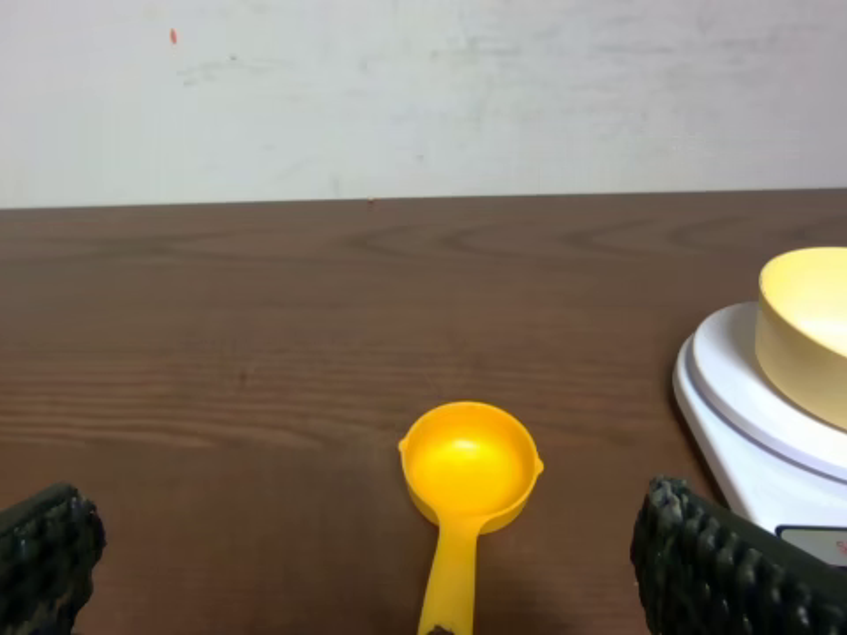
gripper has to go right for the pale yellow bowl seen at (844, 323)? Yep.
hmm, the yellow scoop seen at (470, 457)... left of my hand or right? Right.
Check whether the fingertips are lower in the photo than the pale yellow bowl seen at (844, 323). Yep.
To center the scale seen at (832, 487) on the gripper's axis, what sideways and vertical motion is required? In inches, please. Right by 8.1 inches, then down by 4.2 inches.
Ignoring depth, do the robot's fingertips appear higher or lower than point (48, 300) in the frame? Lower.
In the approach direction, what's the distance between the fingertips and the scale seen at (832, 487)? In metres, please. 0.124 metres.
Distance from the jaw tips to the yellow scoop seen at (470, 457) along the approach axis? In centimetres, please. 16.0 centimetres.
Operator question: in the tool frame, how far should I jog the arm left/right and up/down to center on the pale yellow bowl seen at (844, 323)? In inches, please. Right by 10.3 inches, then down by 2.7 inches.
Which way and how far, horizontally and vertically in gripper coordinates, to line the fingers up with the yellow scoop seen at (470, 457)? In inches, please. Right by 2.0 inches, then down by 4.7 inches.
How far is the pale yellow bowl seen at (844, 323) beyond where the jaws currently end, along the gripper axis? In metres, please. 0.211 metres.
